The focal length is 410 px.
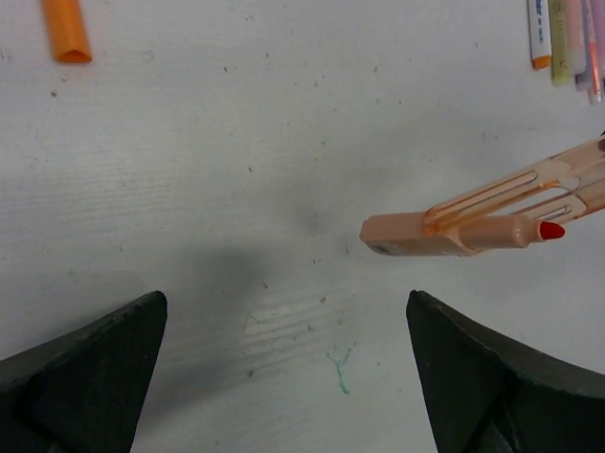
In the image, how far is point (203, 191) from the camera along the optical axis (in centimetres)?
17.9

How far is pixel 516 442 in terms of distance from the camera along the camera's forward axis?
2.94 inches

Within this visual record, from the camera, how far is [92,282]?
15.5cm

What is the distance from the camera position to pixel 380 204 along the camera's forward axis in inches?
9.05

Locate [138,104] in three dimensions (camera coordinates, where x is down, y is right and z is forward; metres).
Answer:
(-0.050, -0.067, 0.168)

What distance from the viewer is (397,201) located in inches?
9.31

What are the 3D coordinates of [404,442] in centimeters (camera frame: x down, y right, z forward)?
(12.4, 5.8, 22.9)

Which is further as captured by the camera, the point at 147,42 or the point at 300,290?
the point at 300,290

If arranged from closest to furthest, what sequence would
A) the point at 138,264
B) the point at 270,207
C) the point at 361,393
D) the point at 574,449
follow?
the point at 574,449
the point at 138,264
the point at 270,207
the point at 361,393

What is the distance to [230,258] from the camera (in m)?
0.183

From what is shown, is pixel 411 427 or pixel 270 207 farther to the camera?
pixel 411 427

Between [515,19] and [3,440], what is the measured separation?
37.9 centimetres

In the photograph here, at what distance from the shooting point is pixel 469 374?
9.5 cm

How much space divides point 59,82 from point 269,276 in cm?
11.5

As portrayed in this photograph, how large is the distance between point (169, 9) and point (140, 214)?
0.089 meters

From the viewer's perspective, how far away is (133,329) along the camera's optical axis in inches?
4.71

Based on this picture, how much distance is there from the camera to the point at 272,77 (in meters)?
0.200

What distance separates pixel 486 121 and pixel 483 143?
1.7cm

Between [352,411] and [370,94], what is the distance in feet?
0.569

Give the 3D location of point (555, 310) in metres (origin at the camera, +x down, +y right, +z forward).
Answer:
(0.067, 0.202, 0.316)

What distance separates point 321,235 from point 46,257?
0.390 ft

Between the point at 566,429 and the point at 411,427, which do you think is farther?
the point at 411,427

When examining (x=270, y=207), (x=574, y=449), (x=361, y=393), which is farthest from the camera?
(x=361, y=393)
